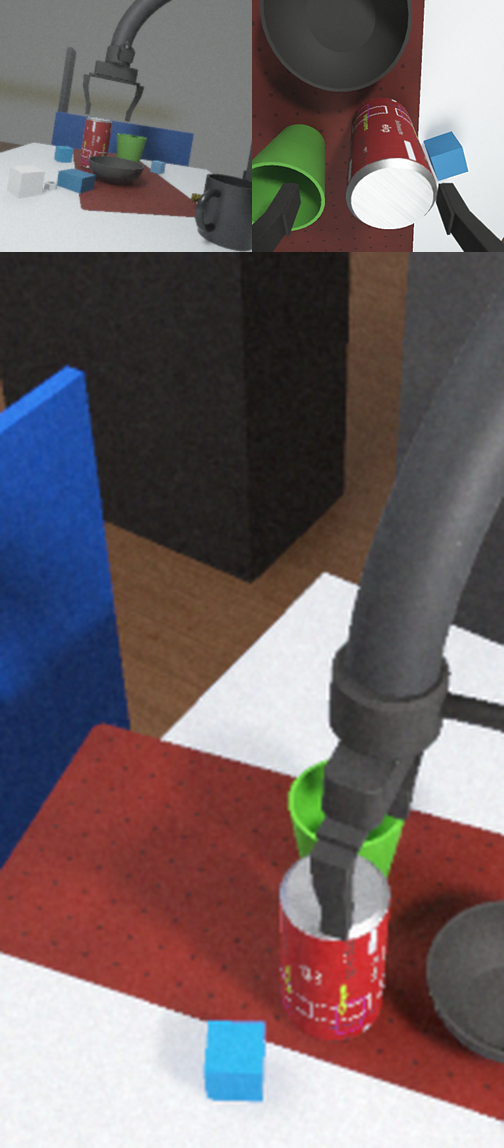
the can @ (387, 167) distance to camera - 16 centimeters.
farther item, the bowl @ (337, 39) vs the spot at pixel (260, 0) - The bowl @ (337, 39).
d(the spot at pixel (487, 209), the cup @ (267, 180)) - 30 centimeters.
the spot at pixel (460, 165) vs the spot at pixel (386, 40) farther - The spot at pixel (460, 165).
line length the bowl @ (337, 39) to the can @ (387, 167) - 14 centimeters.
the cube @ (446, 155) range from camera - 26 centimeters.
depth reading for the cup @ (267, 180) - 25 centimeters.
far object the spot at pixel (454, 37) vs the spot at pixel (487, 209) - The spot at pixel (487, 209).
